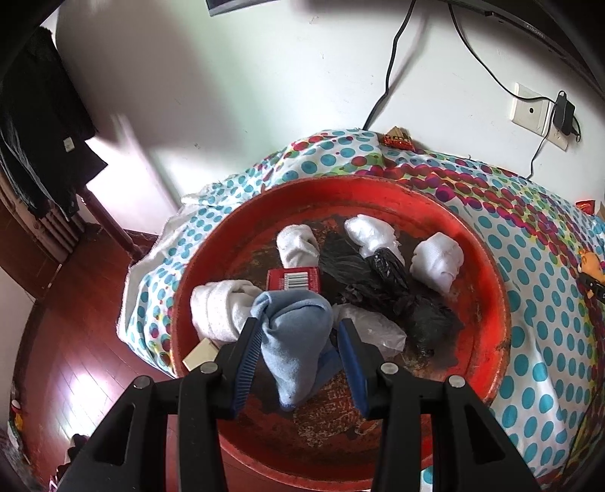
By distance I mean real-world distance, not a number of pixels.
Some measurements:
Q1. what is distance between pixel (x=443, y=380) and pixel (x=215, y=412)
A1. approx. 19.1 centimetres

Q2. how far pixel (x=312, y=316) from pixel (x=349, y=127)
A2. approx. 40.6 centimetres

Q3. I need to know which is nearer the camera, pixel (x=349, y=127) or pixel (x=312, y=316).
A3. pixel (x=312, y=316)

